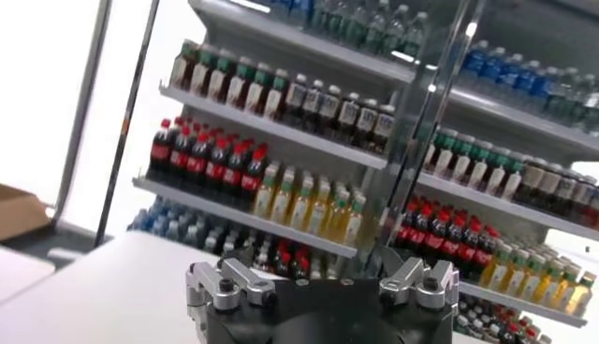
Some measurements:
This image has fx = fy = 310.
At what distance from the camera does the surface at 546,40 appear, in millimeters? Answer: 1375 millimeters
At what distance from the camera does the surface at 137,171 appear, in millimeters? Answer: 1168 millimeters
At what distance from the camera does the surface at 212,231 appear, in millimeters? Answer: 1277 millimeters
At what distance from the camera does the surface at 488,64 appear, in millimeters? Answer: 1108 millimeters
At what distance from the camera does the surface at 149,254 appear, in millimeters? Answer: 571 millimeters
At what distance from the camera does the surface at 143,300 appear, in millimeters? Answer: 454 millimeters
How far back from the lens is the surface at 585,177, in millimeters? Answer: 1213 millimeters
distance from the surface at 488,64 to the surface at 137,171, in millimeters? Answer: 1357 millimeters
